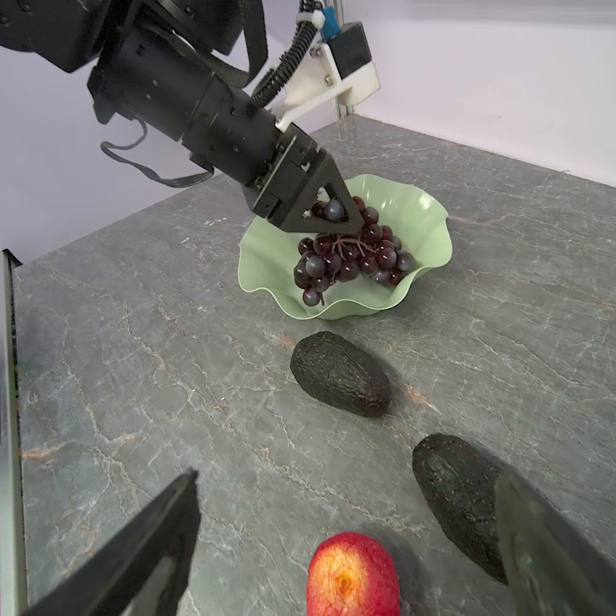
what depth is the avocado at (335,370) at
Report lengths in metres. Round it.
0.27m
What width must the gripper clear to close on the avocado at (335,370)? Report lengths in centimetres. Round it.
5cm
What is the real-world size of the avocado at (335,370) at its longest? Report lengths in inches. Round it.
4in
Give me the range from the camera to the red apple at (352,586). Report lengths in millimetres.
178mm
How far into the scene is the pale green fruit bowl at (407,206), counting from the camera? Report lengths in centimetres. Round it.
41cm
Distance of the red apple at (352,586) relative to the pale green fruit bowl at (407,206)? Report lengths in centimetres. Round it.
34cm
